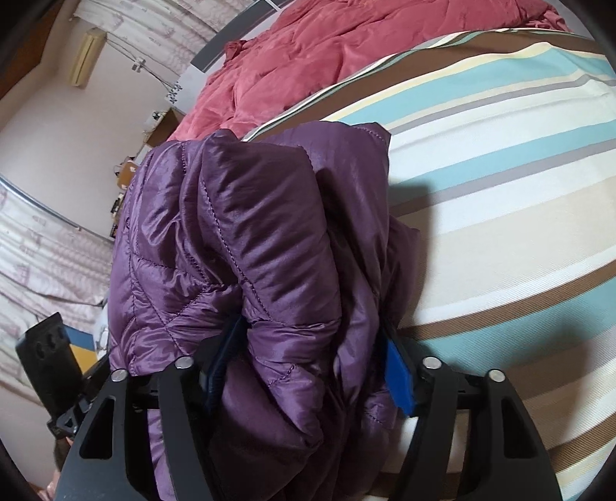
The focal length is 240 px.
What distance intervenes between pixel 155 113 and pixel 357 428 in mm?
2898

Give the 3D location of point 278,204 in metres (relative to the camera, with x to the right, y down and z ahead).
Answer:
(-0.010, -0.015, 0.076)

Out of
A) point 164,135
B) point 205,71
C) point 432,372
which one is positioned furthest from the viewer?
point 164,135

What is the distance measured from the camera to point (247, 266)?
79 millimetres

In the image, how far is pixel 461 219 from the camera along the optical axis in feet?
0.33

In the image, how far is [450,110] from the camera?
0.400ft

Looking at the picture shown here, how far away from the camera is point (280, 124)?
0.843ft

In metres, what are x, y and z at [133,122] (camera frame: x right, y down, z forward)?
(-2.017, -1.487, 1.859)

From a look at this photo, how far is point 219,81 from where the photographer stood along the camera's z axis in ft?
3.14

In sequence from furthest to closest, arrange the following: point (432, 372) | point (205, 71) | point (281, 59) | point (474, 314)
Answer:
1. point (205, 71)
2. point (281, 59)
3. point (474, 314)
4. point (432, 372)

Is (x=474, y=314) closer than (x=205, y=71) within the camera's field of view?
Yes

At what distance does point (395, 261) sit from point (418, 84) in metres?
0.16

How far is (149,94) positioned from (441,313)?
2.89 metres

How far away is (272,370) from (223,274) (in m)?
0.04

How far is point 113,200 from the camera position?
1657 mm

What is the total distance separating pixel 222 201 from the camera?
0.241 feet

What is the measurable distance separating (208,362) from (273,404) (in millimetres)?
28

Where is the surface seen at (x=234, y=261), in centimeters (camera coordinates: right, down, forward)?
(-2.6, 0.4, 8.1)

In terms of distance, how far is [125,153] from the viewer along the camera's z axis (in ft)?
5.86

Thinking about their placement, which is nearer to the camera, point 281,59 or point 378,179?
point 378,179

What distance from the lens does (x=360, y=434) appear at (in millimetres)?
81
